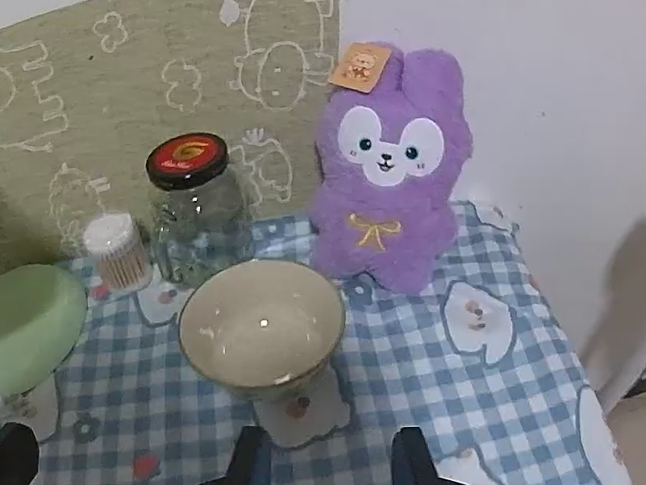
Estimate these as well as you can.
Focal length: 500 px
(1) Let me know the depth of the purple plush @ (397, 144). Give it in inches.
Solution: 15.5 in
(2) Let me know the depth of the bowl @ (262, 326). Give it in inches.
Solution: 16.3 in
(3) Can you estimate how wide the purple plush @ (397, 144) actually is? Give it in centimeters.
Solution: 12.2 cm
